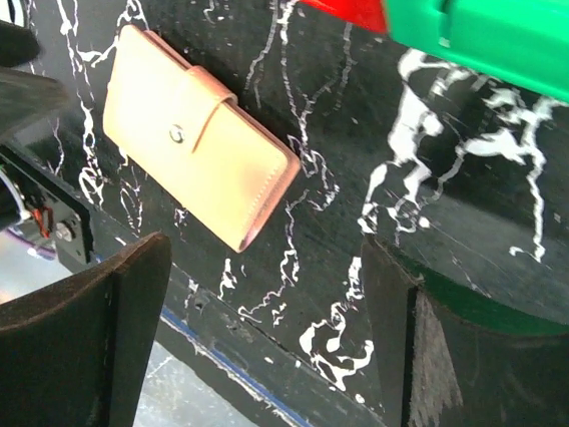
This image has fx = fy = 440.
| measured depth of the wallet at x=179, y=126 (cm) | 20.6 |
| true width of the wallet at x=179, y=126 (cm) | 10.6 |
